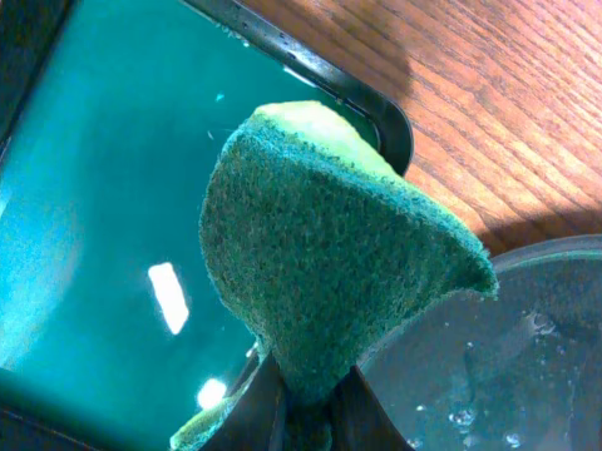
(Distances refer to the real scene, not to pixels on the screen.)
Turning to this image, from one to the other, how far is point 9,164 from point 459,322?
0.273 m

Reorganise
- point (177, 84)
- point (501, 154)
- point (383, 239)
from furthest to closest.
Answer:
point (501, 154), point (177, 84), point (383, 239)

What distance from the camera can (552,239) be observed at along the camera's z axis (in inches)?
9.51

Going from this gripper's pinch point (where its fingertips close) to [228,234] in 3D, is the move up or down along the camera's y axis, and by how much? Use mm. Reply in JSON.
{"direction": "up", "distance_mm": 32}

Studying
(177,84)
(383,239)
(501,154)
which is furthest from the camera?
(501,154)

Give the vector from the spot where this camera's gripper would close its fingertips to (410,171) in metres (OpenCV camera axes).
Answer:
(0.063, -0.065, 0.140)

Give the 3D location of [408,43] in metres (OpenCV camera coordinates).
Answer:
(0.059, -0.100, 0.220)

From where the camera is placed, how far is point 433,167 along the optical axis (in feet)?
0.774

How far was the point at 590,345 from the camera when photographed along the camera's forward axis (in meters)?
0.259

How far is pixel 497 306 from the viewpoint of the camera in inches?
9.81

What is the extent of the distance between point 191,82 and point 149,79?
2.1 centimetres

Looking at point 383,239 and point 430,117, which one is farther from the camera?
point 430,117

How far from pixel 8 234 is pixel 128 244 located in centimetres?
6.5

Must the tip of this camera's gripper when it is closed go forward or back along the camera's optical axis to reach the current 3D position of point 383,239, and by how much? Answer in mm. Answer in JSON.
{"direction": "back", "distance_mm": 21}

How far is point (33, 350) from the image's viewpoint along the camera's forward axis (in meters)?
0.243

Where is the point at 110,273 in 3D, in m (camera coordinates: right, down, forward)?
(-0.110, 0.028, 0.236)

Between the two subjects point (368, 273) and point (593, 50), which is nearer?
point (368, 273)

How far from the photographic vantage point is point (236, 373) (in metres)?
0.255

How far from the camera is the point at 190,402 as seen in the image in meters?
0.257

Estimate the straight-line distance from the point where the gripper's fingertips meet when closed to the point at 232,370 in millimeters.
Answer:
174

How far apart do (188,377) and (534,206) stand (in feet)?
0.780

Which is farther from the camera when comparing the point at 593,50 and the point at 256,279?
the point at 593,50

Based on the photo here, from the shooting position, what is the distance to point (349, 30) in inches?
8.56

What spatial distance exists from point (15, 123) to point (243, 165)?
0.635 ft

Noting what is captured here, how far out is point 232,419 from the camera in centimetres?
6.2

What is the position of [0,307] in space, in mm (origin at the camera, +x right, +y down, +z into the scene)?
(-174, 48, 236)

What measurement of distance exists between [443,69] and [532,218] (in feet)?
0.348
